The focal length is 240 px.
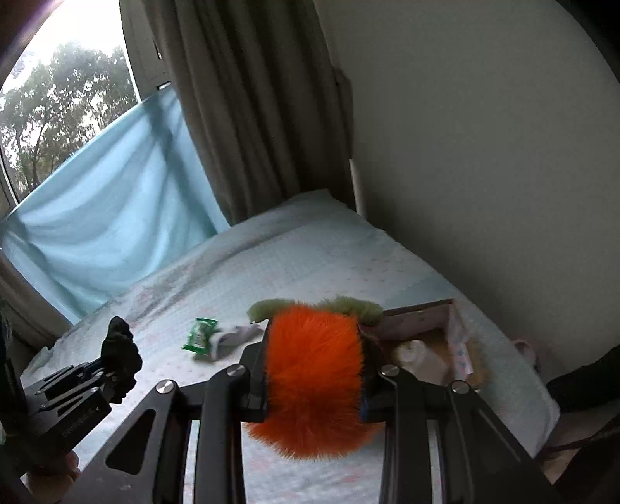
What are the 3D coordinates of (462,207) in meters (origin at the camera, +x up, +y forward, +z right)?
(0.144, 0.504, 0.393)

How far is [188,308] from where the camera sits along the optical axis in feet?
2.01

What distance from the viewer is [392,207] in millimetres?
790

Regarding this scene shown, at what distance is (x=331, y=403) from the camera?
0.246 ft

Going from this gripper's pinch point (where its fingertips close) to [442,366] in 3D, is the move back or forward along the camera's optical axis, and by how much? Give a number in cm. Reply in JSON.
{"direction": "forward", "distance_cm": 20.2}

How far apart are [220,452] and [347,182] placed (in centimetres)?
98.5

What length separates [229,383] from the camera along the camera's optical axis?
0.07m

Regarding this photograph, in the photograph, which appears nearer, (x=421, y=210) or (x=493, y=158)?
(x=493, y=158)

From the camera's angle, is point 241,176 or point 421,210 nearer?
point 421,210

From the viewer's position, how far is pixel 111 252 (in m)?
0.81

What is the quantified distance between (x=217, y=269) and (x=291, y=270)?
0.785 feet

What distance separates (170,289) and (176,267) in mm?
77

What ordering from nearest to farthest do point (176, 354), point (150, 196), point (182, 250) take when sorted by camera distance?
point (176, 354), point (150, 196), point (182, 250)

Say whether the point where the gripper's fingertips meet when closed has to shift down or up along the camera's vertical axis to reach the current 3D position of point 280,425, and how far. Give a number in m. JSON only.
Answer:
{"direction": "down", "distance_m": 0.025}

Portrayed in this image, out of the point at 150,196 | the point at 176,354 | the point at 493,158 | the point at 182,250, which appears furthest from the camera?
the point at 182,250

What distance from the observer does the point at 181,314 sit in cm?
60.4

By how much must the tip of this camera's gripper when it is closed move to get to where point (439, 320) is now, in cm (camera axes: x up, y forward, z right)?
(-6.9, 26.2, 24.4)

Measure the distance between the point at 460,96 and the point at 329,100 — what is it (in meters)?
0.49

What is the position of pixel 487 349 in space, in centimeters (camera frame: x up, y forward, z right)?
(-17.2, 35.8, 36.2)

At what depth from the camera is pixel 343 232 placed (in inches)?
27.43

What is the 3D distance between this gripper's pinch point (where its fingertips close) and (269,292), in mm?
476

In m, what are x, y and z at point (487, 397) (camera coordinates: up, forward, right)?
(-0.243, 0.290, 0.326)

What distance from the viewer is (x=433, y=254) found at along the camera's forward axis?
68.6cm

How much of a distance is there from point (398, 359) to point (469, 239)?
1.320 ft

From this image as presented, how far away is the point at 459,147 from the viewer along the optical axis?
42.5 centimetres

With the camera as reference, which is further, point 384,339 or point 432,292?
point 432,292

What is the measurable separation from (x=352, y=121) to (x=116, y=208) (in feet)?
3.29
